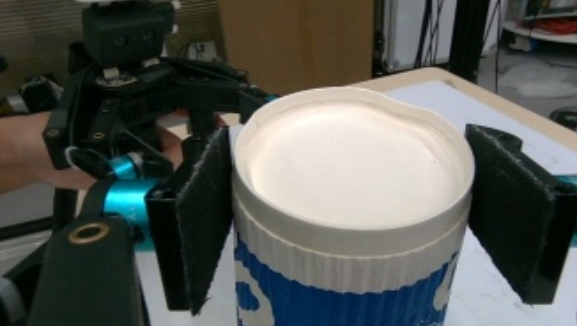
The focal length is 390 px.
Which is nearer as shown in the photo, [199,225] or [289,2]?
[199,225]

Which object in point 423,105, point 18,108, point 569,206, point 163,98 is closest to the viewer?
point 569,206

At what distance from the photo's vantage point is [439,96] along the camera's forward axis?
1.825 ft

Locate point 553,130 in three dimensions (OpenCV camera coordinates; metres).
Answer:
(0.339, -0.042, 0.468)

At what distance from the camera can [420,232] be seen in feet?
0.241

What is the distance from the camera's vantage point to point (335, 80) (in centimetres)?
203.8

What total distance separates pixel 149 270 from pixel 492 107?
487mm

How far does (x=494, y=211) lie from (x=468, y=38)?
4.616ft

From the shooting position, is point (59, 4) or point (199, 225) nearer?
point (199, 225)

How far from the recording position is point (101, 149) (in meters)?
0.198

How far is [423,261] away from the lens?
78mm

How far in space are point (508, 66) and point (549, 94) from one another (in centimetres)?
43.5

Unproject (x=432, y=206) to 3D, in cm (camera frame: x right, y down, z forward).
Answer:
(3.0, 0.9, 7.9)

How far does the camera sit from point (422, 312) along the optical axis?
0.280 feet

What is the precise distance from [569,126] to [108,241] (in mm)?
2031

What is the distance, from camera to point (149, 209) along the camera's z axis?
0.239 ft

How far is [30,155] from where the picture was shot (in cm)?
28.5

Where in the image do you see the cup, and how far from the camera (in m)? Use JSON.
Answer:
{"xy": [349, 256], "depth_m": 0.074}
